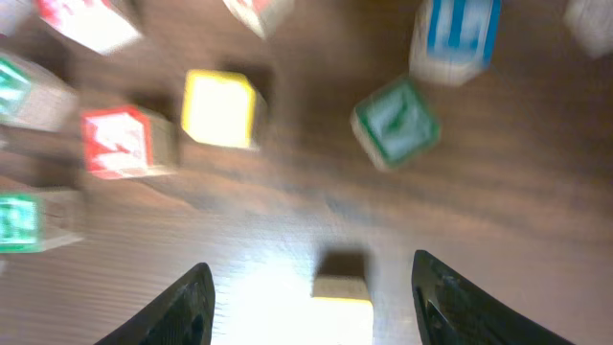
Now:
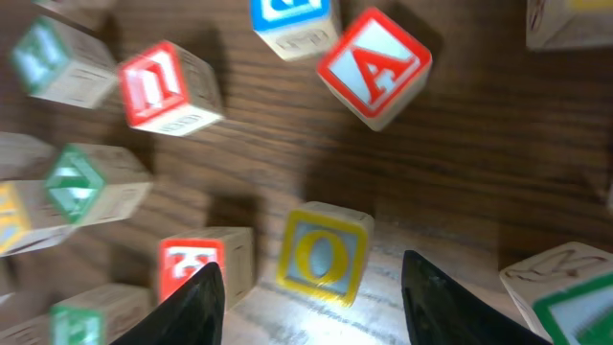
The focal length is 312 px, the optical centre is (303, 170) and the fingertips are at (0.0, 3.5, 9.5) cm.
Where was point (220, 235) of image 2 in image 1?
[143, 112]
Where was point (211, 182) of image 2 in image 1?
[131, 87]
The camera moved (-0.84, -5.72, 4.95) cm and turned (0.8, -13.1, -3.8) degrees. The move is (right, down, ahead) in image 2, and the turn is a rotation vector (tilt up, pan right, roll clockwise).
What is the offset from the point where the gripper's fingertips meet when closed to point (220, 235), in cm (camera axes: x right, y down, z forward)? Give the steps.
Same point in image 1: (143, 112)
Lens distortion: small
With the camera's turn undone = (143, 112) rotated by (-0.8, 13.1, 3.8) degrees = (229, 114)
Shift in y = 114 - 235 = -121 px
Pixels from centre = 114 - 170 = -56 px
Depth = (focal length × move down - pixels from centre × move ahead) / shift = (312 × (-5.72) - (-56) × 4.95) / (-121) = (-1784.64 - (-277.2)) / (-121) = -1507.44 / (-121) = 12.5 cm
Right of the camera = (x - centre x) × depth / focal length = (220 - 303) × 12.5 / 312 = -3.3 cm
Down from the camera = (y - centre y) × depth / focal length = (235 - 170) × 12.5 / 312 = 2.6 cm
From the fingertips = (right, down, depth) - fingertips = (-3.3, 2.6, 12.5) - (0.0, 3.5, 9.5) = (-3.3, -0.9, 3.0) cm
Is that point where the fingertips would close? no
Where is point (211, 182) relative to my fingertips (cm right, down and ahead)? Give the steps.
Same point in image 1: (131, 87)
Lens distortion: small
With the camera's turn undone = (131, 87) rotated by (-0.8, 13.1, 3.8) degrees = (220, 91)
Shift in y = 91 - 182 = -91 px
Pixels from centre = 91 - 170 = -79 px
Depth = (focal length × move down - pixels from centre × move ahead) / shift = (312 × (-5.72) - (-79) × 4.95) / (-91) = (-1784.64 - (-391.05)) / (-91) = -1393.59 / (-91) = 15.3 cm
Right of the camera = (x - centre x) × depth / focal length = (211 - 303) × 15.3 / 312 = -4.5 cm
Down from the camera = (y - centre y) × depth / focal length = (182 - 170) × 15.3 / 312 = 0.6 cm
From the fingertips = (right, down, depth) - fingertips = (-4.5, 0.6, 15.3) - (0.0, 3.5, 9.5) = (-4.5, -2.9, 5.8) cm
Is that point where the fingertips would close? no
